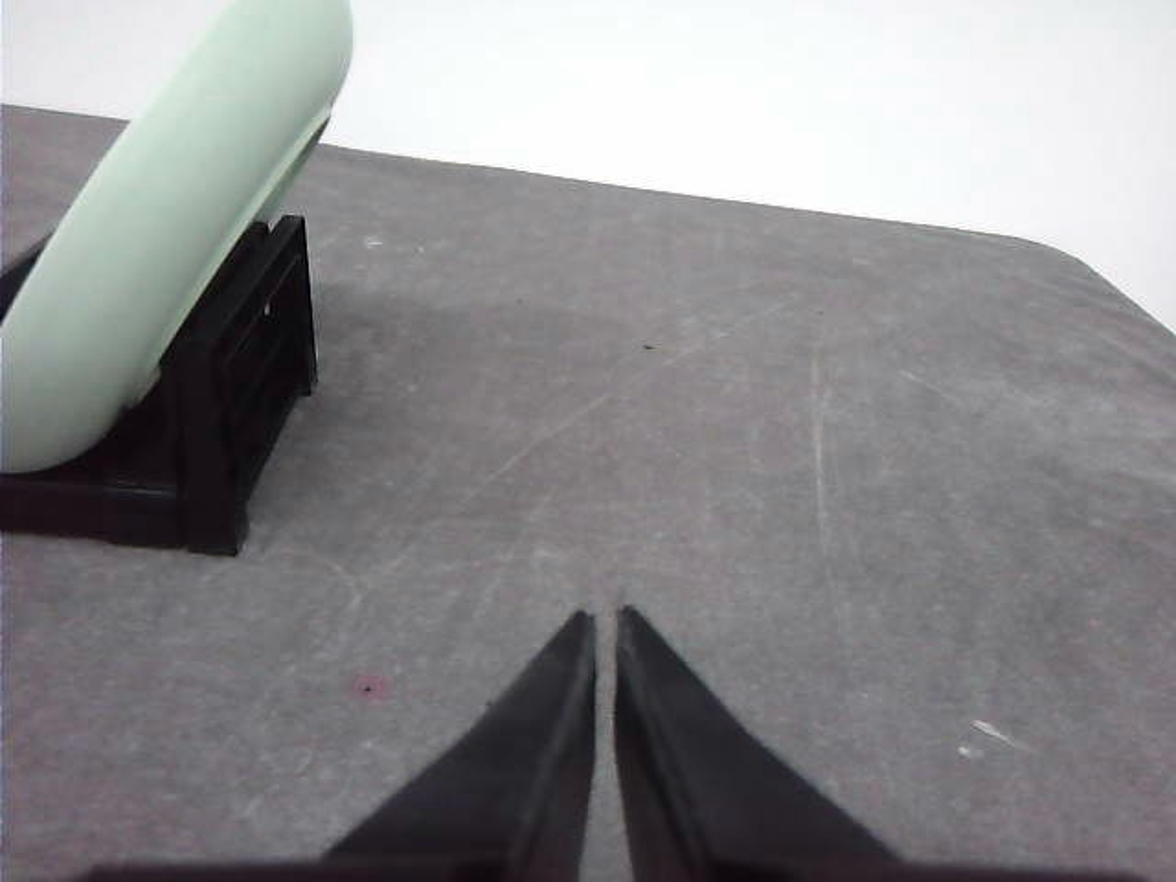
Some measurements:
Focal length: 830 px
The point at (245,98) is 5.9 inches above the table.
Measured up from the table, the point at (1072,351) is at 0.0 inches.
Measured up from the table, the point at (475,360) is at 0.0 inches.
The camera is 8.1 inches above the table.
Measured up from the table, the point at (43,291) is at 4.4 inches.
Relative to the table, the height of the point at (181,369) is 2.8 inches.
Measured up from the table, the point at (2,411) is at 3.0 inches.
